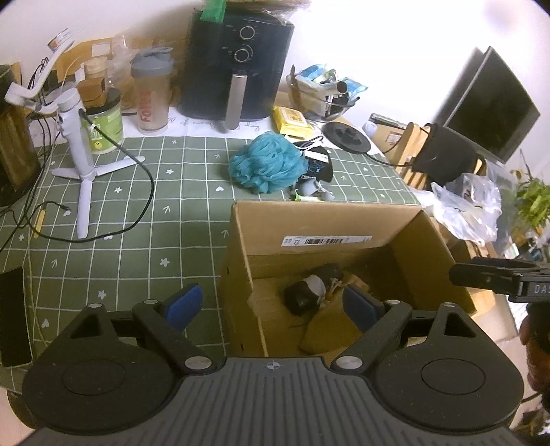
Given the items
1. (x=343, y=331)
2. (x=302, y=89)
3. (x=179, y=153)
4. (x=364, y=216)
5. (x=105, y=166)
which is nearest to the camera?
(x=364, y=216)

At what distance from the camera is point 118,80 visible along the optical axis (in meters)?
0.473

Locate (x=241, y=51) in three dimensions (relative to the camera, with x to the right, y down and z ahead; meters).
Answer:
(-0.066, -0.375, 0.444)

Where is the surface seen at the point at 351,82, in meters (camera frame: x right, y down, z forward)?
(0.246, -0.464, 0.685)

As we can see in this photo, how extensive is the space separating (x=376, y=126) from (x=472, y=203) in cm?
52.5

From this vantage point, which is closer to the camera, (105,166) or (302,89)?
(105,166)

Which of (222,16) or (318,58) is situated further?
(318,58)

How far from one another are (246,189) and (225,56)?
30.1cm

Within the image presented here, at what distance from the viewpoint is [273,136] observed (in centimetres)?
41.4

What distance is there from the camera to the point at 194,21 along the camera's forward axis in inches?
15.53

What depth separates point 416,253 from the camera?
1.043ft

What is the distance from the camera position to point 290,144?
454mm

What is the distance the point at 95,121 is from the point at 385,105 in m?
1.142

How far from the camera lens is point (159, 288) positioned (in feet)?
1.062

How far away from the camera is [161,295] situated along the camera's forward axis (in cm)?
31.9

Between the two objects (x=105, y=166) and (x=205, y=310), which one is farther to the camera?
(x=105, y=166)

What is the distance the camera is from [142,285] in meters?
0.319

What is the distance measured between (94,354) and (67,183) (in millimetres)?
491

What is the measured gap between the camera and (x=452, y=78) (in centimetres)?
86.2

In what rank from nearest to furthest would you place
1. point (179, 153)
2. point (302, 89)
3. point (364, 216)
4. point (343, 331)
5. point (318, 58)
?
point (364, 216), point (343, 331), point (179, 153), point (302, 89), point (318, 58)

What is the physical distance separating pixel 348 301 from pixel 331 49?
3.233 ft

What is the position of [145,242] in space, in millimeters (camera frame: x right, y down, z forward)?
(-196, 21, 358)

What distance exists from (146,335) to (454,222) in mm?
855
